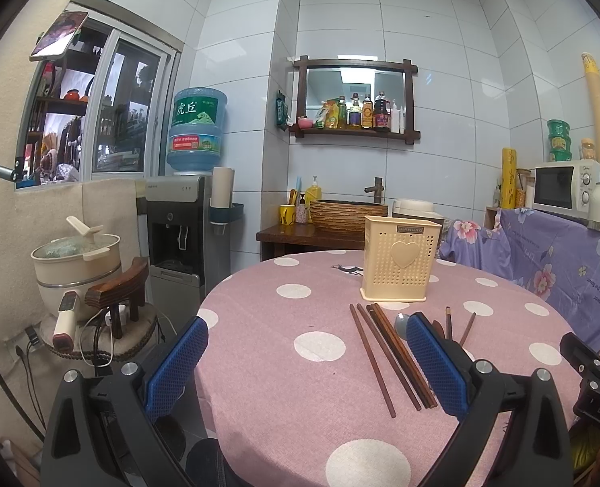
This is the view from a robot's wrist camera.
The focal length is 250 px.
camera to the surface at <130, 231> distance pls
Looks like 90.3 centimetres.
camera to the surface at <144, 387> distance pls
Looks like 5.7 centimetres.
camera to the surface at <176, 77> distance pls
Looks like 97.9 centimetres.
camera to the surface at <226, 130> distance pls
Looks like 110.2 centimetres.
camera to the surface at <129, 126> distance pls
Looks like 87.1 centimetres.
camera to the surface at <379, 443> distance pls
Looks like 15.3 centimetres.
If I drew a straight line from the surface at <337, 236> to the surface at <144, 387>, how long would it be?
The distance is about 102.8 centimetres.
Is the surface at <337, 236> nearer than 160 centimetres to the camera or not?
Yes.
